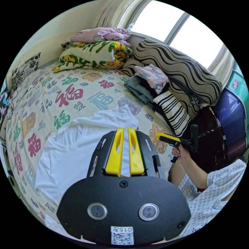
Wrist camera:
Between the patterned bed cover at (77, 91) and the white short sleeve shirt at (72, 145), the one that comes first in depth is the white short sleeve shirt.
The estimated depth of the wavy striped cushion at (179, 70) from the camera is 48.8 cm.
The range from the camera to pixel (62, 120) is 33.1 cm.
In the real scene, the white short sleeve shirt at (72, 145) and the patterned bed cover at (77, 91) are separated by 41.9 cm, point to point.
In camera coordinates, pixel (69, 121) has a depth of 34.6 cm.
